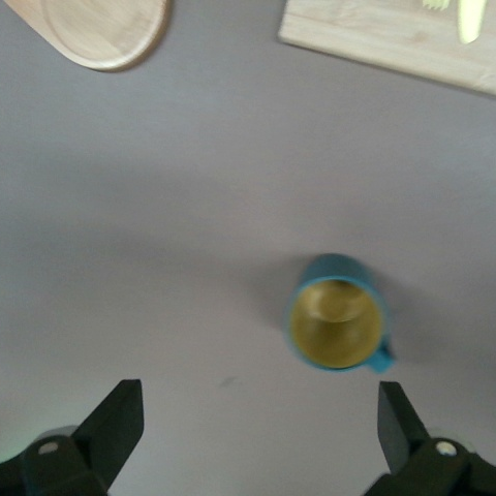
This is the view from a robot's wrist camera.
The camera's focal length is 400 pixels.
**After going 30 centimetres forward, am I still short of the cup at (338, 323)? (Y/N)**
N.

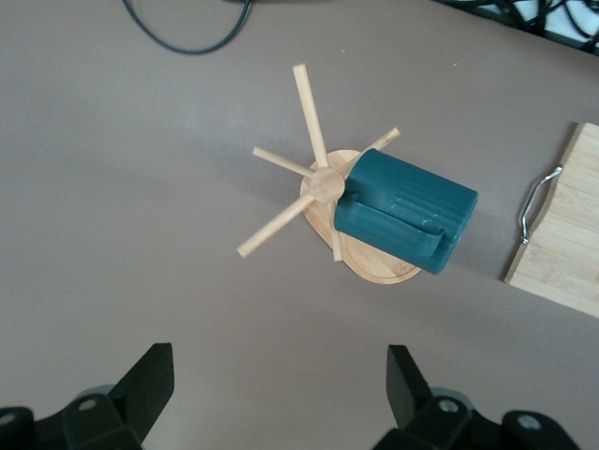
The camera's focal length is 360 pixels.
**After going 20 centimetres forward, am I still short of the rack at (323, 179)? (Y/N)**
N.

